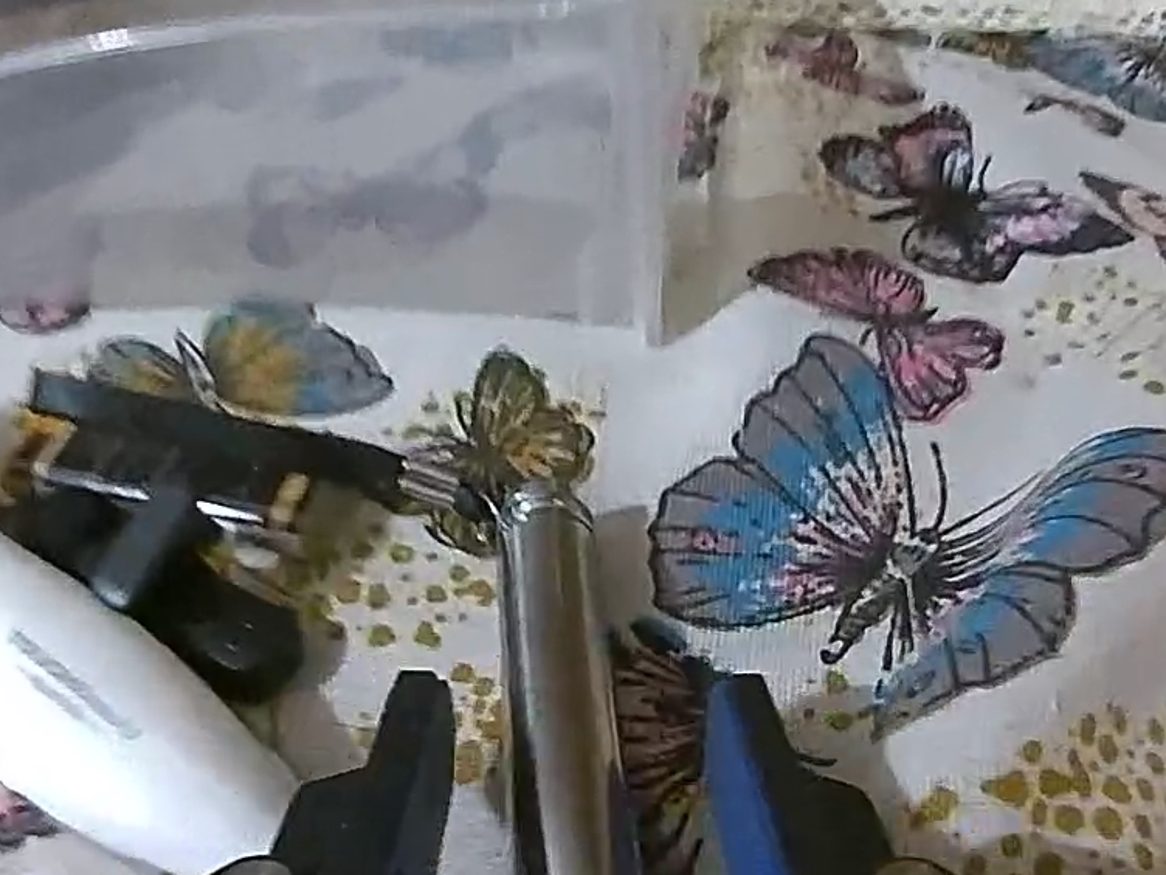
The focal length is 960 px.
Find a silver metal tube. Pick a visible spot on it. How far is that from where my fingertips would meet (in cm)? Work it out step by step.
Where the fingertips would meet: at (582, 736), depth ≈ 12.9 cm
Silver metal tube: at (577, 854), depth ≈ 10.8 cm
Ahead = object depth - fingertip depth = 10.8 - 12.9 = -2.1 cm
Right of the fingertips ≈ -0.1 cm
Down from the fingertips ≈ 0.9 cm
Straight-line distance = √(ahead² + right² + down²) = √((-2.1)² + (-0.1)² + 0.9²) = 2.3 cm
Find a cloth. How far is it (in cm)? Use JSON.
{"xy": [1145, 497], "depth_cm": 13.6}
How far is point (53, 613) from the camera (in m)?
0.130
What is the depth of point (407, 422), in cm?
18.6
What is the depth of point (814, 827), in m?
0.086
